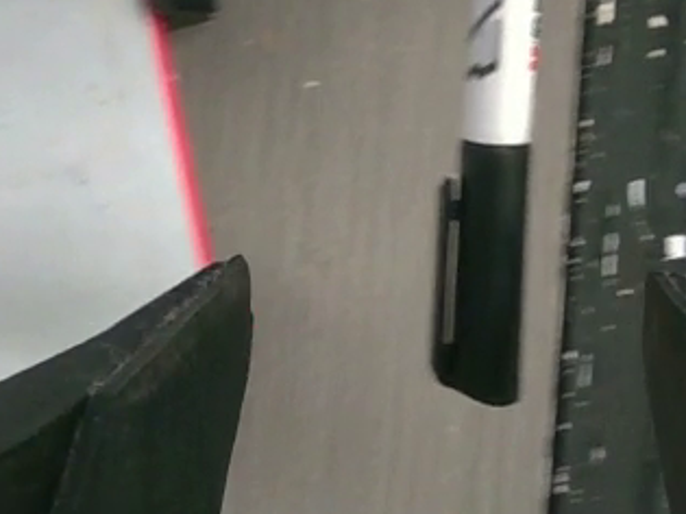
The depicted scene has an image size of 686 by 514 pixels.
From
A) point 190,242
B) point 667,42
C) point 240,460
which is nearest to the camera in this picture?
point 190,242

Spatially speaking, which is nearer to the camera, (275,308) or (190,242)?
(190,242)

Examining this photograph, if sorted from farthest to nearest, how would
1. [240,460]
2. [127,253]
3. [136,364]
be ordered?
[240,460], [127,253], [136,364]

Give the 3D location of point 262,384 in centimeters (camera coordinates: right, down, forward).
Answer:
(-3.4, 5.5, 42.5)

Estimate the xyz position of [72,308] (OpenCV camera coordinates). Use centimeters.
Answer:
(-9.1, 1.7, 34.0)

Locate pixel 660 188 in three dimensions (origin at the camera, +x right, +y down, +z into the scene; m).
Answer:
(0.159, -0.034, 0.455)

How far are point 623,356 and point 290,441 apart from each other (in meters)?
0.16

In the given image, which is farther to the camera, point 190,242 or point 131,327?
point 190,242

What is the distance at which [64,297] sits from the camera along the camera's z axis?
338mm

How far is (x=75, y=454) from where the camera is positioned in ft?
0.29

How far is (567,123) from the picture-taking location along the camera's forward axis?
0.45 meters

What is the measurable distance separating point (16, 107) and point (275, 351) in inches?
6.11

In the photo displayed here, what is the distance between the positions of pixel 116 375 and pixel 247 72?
33.9 cm

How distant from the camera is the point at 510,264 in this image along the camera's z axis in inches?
5.50

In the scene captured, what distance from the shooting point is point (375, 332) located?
433 millimetres

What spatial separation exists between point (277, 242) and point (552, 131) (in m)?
0.14

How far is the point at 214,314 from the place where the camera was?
131 mm

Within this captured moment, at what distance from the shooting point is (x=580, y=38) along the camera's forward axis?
45.2 cm

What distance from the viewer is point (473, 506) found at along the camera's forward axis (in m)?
0.44

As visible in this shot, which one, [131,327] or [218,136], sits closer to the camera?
[131,327]

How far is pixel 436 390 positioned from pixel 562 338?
6.6cm

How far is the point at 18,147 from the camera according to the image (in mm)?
331

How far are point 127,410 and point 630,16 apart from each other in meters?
0.42
